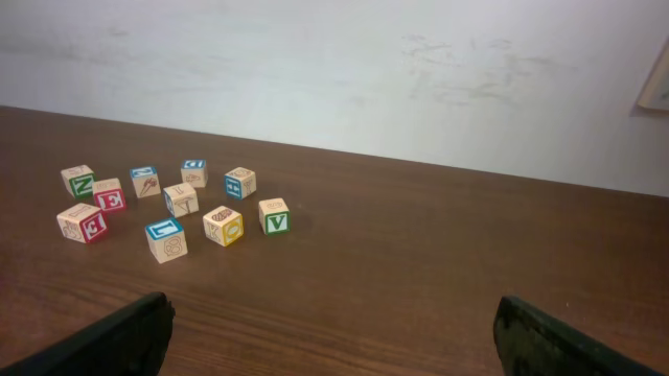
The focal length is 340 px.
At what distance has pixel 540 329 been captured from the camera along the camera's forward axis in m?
0.075

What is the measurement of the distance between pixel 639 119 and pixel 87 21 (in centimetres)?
95.2

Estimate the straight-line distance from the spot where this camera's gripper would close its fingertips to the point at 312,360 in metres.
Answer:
0.198

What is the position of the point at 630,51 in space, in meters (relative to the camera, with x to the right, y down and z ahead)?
(0.429, -0.194, 0.482)

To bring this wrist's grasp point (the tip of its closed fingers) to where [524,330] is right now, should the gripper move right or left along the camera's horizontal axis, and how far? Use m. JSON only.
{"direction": "right", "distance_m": 0.046}

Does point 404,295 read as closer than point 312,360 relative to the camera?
No

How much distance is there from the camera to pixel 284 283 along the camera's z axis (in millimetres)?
335

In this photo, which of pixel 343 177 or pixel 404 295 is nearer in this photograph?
pixel 404 295

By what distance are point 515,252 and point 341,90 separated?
1.213 ft

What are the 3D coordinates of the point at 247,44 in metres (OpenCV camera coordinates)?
(-0.145, -0.246, 0.583)

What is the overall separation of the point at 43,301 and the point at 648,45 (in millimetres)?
783

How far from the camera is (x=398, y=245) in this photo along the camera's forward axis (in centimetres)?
40.0

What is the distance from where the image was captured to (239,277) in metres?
0.339

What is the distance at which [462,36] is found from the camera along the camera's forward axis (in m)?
0.512

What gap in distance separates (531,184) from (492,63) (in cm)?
21.3

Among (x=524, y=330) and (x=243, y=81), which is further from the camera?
(x=243, y=81)

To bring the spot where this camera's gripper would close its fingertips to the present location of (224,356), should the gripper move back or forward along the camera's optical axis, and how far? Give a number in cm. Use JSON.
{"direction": "forward", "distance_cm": 16.8}

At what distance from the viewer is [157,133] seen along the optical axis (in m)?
0.661

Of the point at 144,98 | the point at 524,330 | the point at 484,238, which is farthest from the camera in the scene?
the point at 144,98

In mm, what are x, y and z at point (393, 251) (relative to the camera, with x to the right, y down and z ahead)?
(72, 74, 391)

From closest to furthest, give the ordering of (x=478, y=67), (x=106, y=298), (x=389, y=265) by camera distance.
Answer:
(x=106, y=298) < (x=389, y=265) < (x=478, y=67)

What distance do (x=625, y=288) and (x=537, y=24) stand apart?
1.206 feet

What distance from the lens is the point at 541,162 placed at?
57.8 centimetres

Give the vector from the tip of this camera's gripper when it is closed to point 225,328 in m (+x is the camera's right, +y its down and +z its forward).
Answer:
(-0.089, 0.085, 0.190)

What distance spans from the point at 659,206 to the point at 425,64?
0.429 meters

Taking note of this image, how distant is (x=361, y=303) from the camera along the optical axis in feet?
1.046

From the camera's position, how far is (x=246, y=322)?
0.957 feet
